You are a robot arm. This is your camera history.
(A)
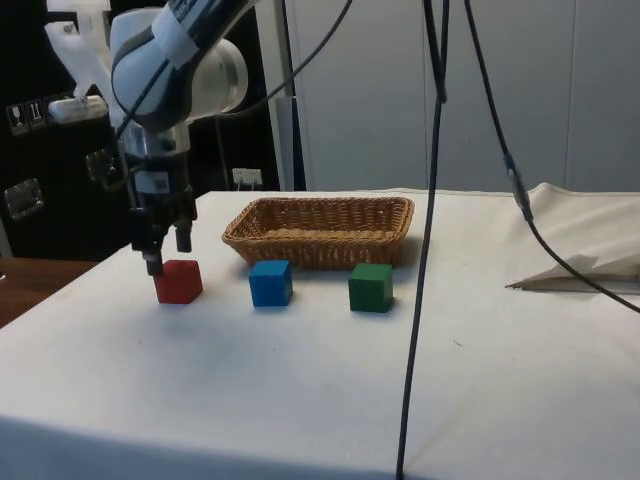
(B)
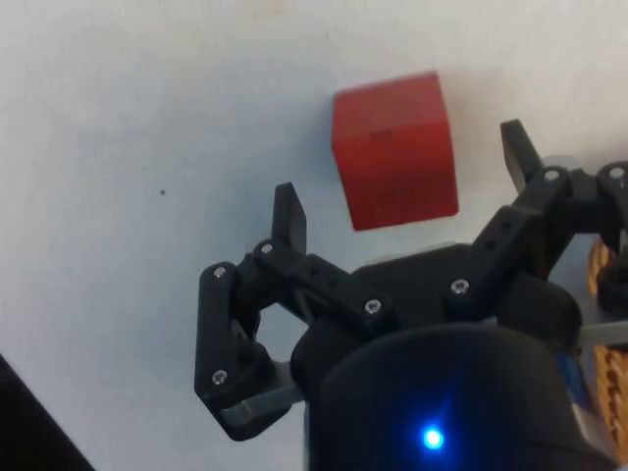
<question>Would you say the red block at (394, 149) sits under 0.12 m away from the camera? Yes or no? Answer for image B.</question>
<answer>no</answer>
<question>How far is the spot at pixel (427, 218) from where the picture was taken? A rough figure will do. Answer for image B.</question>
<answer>0.27 m</answer>
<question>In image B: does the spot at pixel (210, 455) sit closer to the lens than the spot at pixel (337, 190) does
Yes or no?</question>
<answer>no</answer>
